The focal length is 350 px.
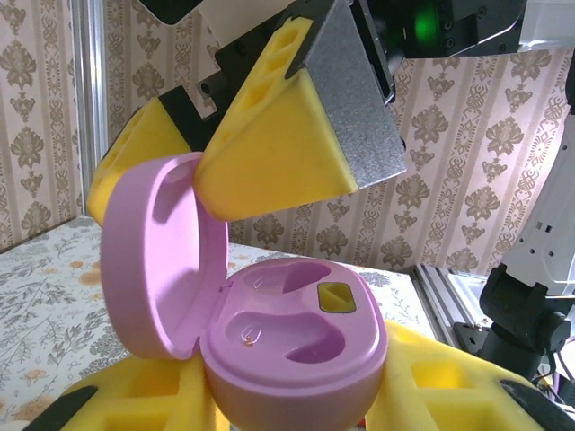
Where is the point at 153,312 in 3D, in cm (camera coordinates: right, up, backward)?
(-2.4, -1.7, -6.1)

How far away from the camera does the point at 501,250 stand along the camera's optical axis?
2.379 ft

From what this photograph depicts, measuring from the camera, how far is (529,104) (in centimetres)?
63.5

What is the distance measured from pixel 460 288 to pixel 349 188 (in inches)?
26.85

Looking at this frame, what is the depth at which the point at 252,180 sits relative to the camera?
0.087 meters

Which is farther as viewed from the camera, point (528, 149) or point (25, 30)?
point (528, 149)

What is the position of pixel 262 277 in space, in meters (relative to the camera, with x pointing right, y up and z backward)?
(-0.008, -0.017, -0.100)

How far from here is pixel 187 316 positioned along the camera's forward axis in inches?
3.16

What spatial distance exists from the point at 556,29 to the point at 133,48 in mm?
696

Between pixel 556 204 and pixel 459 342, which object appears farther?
pixel 459 342

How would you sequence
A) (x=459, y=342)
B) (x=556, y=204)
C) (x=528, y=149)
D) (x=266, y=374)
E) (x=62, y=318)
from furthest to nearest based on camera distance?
(x=528, y=149), (x=459, y=342), (x=62, y=318), (x=556, y=204), (x=266, y=374)

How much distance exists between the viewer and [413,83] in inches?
25.52

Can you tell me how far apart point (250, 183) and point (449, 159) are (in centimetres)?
68.4

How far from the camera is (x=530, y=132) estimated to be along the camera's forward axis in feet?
2.131

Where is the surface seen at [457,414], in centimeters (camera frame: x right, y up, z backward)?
(2.7, -3.2, -5.5)

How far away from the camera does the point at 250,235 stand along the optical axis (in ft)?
2.568

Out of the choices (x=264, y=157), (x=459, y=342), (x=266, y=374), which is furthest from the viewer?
(x=459, y=342)

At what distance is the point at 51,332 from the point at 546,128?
85.6 cm

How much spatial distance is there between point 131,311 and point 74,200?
81.2cm

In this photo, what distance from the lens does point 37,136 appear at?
0.621 m

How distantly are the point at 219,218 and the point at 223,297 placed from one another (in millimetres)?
20

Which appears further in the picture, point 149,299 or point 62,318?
point 62,318

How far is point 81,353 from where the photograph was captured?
15.73 inches
